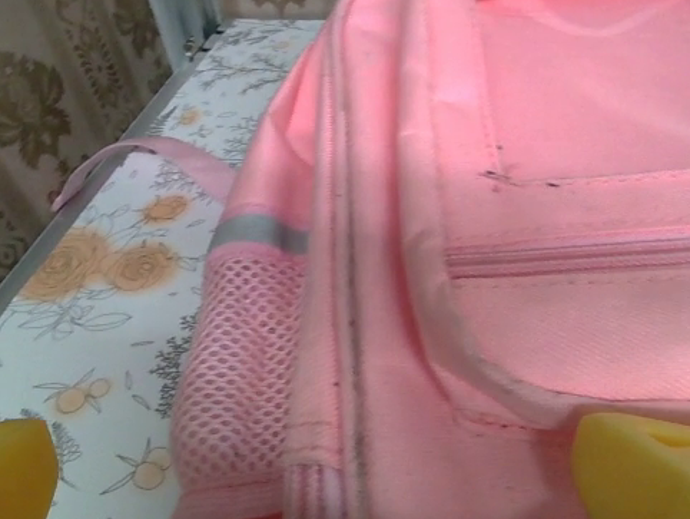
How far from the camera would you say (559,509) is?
0.096 metres

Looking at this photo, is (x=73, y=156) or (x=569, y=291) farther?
(x=73, y=156)

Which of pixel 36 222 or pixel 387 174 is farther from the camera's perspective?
pixel 36 222

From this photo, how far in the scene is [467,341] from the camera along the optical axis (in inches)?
4.04

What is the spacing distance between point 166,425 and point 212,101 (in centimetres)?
21.7

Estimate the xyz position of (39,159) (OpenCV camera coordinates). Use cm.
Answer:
(-19.2, -6.2, 33.8)

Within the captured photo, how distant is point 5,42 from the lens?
302 millimetres

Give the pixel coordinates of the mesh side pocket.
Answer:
(236,366)

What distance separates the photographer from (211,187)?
28.6cm

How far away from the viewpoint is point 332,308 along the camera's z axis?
113mm

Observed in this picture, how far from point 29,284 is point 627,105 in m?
0.252

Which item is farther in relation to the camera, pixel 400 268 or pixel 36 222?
pixel 36 222

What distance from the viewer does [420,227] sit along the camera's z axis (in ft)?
0.380

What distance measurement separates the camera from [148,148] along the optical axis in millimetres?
317

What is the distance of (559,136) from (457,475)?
0.086 metres

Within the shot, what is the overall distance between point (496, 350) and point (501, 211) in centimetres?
3.2

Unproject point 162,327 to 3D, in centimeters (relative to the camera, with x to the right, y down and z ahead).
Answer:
(-7.7, 2.9, 23.2)

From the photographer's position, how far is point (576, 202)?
0.394ft
